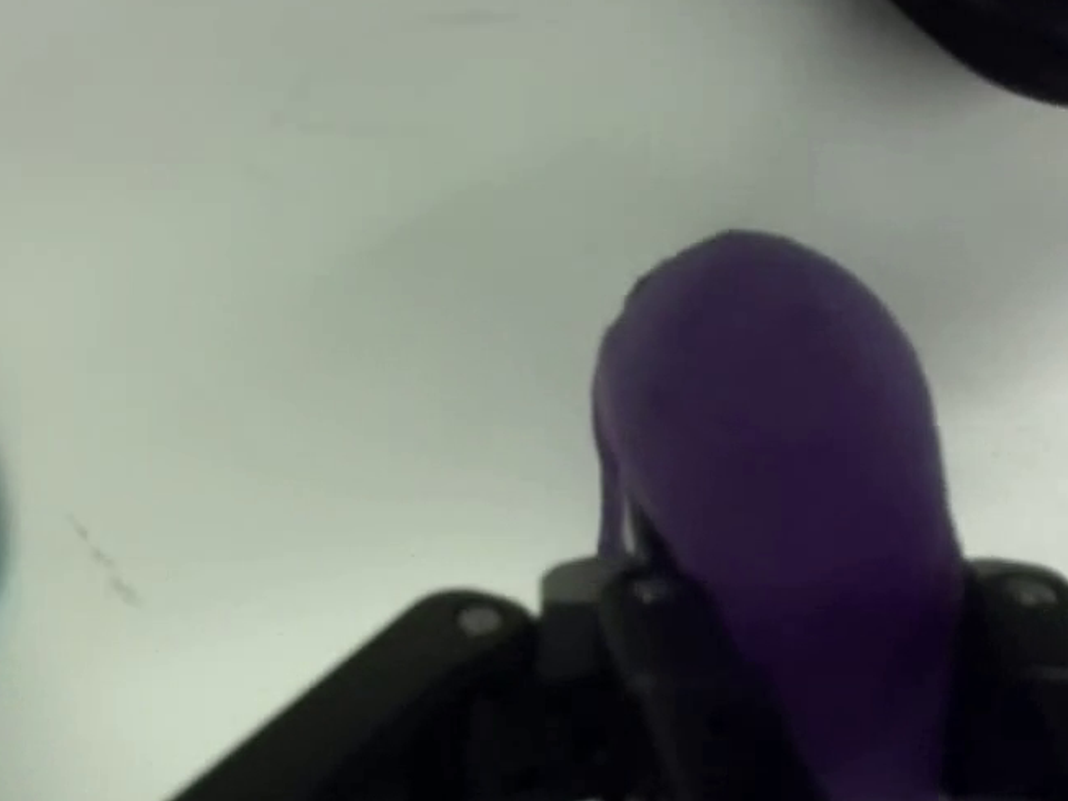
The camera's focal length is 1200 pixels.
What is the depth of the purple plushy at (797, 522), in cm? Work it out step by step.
True size ~ 3.4 cm
Edge pixels: (668, 548), (946, 493)
Size in the image = sqrt((946 - 668)**2 + (548 - 493)**2) = 283 px
Depth = focal length * true size / size in the image = 1200 * 3.4 / 283 = 14.4 cm
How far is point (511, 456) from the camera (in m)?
0.236
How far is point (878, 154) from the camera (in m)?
0.203
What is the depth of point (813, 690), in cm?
12.9
